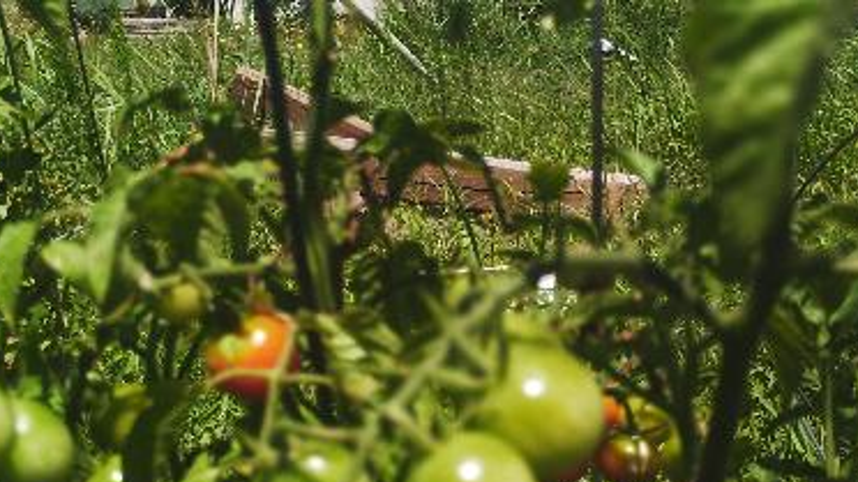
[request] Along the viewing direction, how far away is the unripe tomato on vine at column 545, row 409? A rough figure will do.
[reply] 56 cm
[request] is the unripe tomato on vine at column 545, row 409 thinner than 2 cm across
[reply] no
